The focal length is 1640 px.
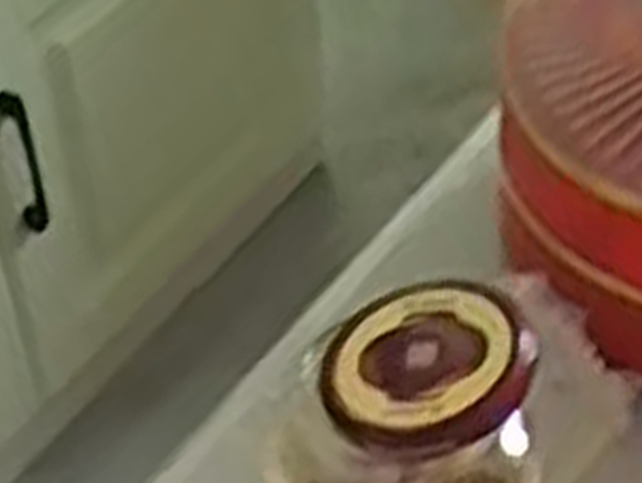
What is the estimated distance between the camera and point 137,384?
1.524 meters

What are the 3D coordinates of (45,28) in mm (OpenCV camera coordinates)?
(-193, -149, 1139)

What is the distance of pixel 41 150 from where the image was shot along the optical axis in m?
1.187

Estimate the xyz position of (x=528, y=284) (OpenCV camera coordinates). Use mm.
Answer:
(96, 20, 761)

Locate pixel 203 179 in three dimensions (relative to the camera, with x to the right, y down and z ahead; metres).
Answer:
(-0.099, -0.052, 1.372)

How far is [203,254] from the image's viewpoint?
1431mm

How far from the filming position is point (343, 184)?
1.612 metres

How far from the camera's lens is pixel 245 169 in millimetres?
1412

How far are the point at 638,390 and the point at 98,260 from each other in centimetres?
62.3

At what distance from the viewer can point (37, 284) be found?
49.64 inches

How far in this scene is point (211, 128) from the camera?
1351 millimetres

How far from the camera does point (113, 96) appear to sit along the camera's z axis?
4.055 ft

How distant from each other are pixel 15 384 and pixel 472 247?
521 mm

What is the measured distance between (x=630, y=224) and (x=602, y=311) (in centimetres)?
5.5

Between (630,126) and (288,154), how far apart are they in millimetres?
694

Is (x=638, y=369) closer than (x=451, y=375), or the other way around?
(x=451, y=375)

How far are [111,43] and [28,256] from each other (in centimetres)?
17.2

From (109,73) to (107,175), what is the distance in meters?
0.089

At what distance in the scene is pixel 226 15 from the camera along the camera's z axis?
1.289 m
